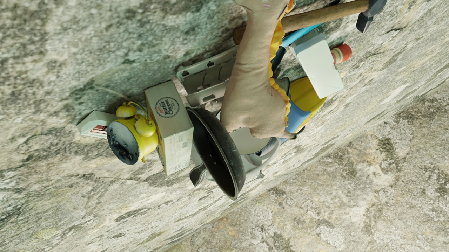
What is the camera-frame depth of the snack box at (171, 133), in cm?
64.2
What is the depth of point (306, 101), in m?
0.871
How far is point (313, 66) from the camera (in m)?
0.693
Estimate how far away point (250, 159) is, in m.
0.710
